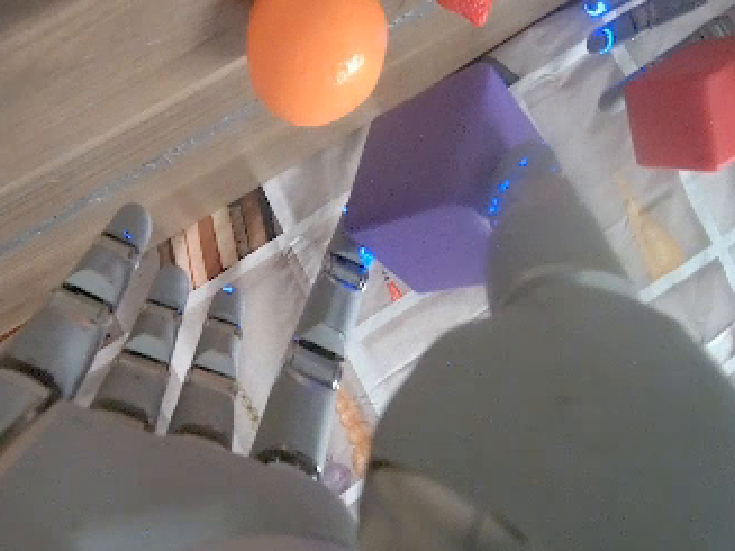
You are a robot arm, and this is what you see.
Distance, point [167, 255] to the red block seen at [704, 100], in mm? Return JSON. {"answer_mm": 531}
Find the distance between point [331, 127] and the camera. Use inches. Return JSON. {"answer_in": 24.0}
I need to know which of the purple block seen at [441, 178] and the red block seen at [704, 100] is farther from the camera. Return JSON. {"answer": "red block"}
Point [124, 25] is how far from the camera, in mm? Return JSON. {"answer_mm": 220}
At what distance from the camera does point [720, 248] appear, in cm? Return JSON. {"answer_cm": 79.8}
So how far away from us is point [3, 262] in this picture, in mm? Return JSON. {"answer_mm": 354}
